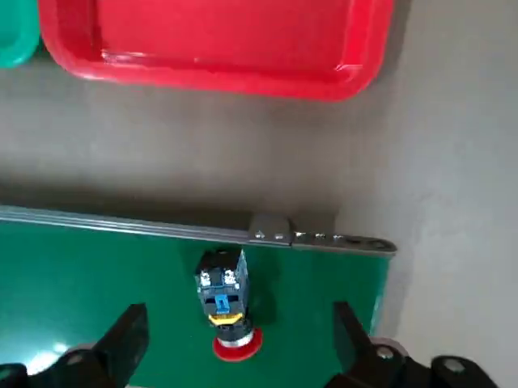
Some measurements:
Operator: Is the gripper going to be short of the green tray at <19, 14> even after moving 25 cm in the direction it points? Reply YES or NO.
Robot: NO
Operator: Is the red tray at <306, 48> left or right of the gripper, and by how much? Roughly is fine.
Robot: 5 cm to the right
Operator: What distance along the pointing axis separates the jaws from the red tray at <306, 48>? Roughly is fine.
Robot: about 12 cm
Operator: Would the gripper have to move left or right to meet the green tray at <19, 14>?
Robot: left
